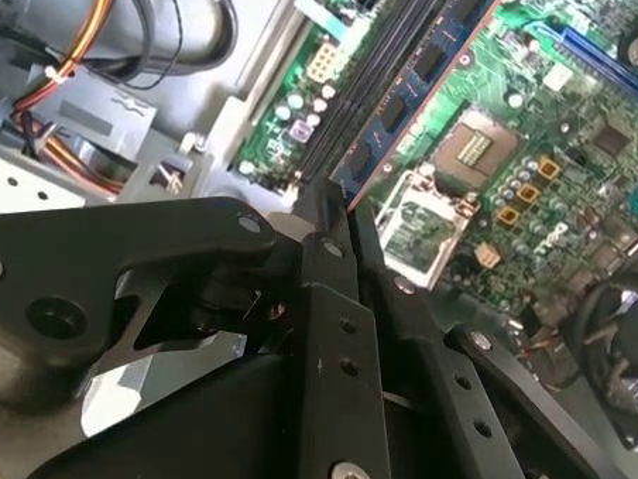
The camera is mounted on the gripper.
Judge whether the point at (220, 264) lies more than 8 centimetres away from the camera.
yes

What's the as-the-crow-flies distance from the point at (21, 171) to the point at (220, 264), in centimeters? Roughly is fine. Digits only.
11

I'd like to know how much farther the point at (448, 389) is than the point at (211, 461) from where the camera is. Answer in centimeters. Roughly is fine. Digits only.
2

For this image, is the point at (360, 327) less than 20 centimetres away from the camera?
yes

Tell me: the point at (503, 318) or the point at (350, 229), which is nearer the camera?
point at (350, 229)

